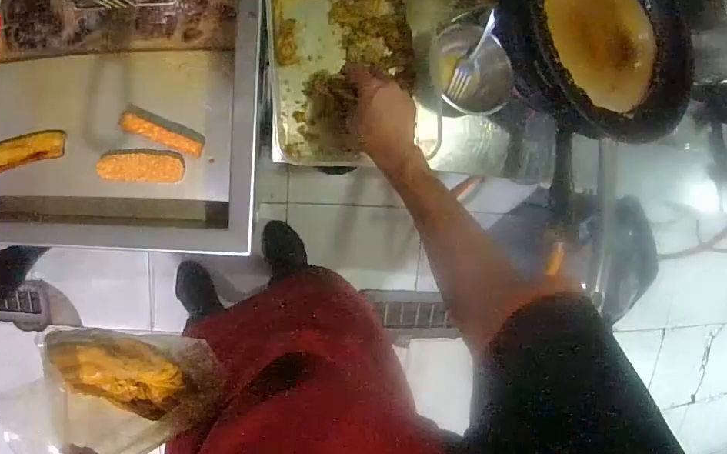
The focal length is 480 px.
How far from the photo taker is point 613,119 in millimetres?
622

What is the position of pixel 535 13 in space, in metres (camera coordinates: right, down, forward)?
(0.249, -0.288, 0.573)

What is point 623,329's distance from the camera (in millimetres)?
1755

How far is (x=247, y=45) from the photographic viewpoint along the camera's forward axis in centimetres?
43.4

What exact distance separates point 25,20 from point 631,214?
1.283 metres

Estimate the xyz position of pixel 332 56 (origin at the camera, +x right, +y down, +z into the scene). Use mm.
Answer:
(-37, -252, 673)

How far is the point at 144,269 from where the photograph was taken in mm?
1294

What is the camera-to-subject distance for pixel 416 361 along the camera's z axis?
1480 mm

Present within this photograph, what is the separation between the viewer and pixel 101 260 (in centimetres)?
129.7

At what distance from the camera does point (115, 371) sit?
0.434 m

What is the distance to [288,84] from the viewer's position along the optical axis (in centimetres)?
67.1

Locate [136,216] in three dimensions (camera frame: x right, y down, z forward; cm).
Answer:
(-26.1, -1.4, 50.6)

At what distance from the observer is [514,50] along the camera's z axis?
630mm
